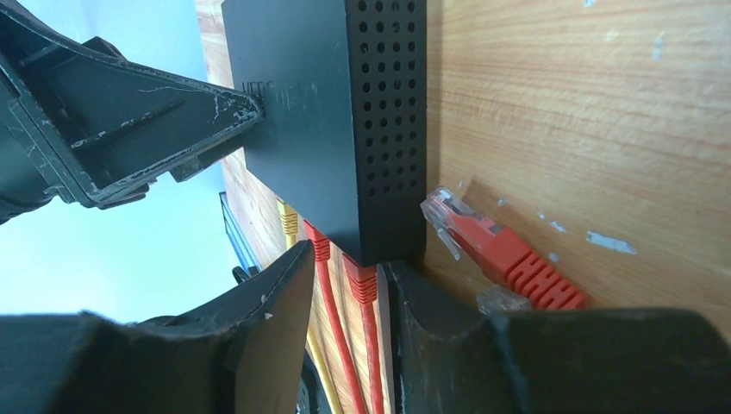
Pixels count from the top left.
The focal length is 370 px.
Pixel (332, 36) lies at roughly 10.1 centimeters from the camera.
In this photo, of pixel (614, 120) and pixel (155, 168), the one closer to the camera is pixel (614, 120).
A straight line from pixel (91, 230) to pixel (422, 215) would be 59.9 centimeters long.
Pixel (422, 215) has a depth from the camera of 11.8 centimeters.
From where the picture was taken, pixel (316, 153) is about 12.7 centimeters away.
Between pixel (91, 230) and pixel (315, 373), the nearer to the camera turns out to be pixel (315, 373).
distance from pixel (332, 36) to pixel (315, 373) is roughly 27.2 centimeters
